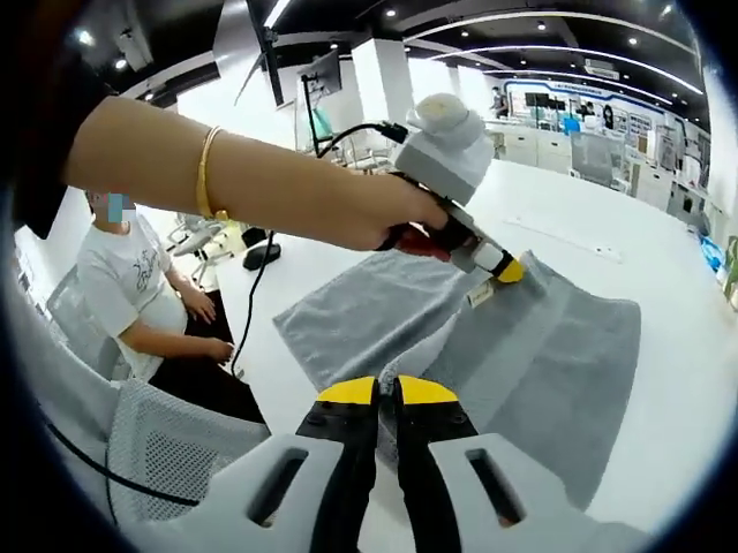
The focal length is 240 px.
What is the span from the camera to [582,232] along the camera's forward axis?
16.07 inches

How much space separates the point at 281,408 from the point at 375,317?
0.571 ft

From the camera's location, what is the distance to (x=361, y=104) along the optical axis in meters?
3.943

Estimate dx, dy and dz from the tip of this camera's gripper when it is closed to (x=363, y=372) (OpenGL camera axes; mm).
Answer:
(-30, -61, -132)

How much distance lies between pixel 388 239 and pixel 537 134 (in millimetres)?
2914

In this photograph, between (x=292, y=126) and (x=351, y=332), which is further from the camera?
(x=292, y=126)

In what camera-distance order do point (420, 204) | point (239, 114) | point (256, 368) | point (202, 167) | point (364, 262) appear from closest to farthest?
point (202, 167) < point (420, 204) < point (256, 368) < point (364, 262) < point (239, 114)

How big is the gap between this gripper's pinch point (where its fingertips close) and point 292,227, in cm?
10.9

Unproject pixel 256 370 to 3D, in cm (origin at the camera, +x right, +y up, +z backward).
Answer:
(-17.0, -13.8, -28.3)

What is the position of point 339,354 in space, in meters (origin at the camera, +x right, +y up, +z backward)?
(-0.051, -0.105, -0.288)

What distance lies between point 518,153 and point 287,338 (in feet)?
9.653

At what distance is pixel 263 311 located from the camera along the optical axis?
1.258 ft

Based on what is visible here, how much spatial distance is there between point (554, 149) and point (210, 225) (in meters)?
3.930

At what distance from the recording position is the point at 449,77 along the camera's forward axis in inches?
172.04

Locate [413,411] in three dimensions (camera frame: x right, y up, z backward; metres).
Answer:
(0.012, -0.051, -0.077)

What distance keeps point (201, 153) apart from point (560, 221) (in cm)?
64.3

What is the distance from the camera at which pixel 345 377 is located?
257mm

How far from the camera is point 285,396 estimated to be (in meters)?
0.247

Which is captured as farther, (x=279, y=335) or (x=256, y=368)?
(x=279, y=335)

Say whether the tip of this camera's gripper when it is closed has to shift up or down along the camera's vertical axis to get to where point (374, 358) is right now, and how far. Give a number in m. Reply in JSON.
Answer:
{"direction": "down", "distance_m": 0.048}

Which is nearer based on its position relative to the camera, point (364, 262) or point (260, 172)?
point (260, 172)

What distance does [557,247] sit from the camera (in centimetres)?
38.3

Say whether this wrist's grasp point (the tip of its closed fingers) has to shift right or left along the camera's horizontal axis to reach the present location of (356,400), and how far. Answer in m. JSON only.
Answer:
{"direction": "left", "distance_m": 0.021}

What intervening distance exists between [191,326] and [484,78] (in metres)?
7.404

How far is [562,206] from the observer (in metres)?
0.516

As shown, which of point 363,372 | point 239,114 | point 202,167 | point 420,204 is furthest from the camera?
point 239,114

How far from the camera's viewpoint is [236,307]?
40.7 cm
